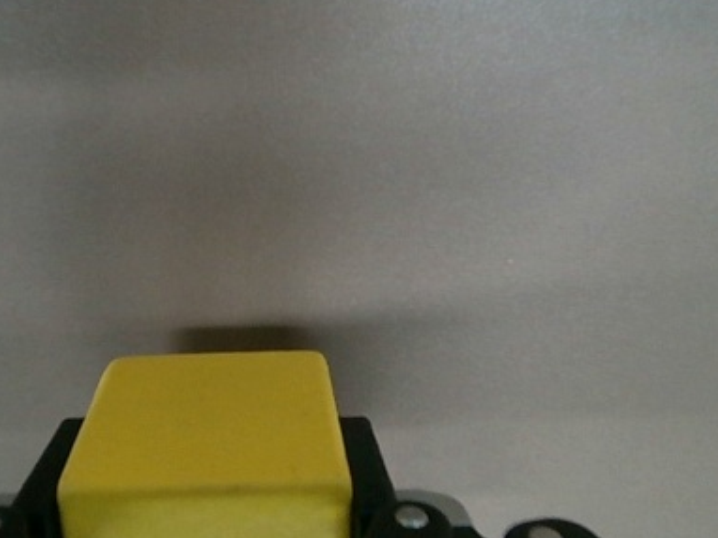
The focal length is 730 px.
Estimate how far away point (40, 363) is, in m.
0.180
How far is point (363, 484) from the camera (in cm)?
12.7
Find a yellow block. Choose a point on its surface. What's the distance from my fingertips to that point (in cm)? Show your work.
Where the fingertips would meet: at (216, 452), depth: about 16.4 cm
Yellow block: at (207, 480), depth: about 12.0 cm
Forward = object depth - fingertip depth = 12.0 - 16.4 = -4.4 cm
Right of the fingertips: about 0.1 cm
Down from the fingertips: about -1.1 cm
Distance = sqrt(forward^2 + right^2 + down^2) = sqrt((-4.4)^2 + 0.1^2 + (-1.1)^2) = 4.5 cm
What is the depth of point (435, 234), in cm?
17.0
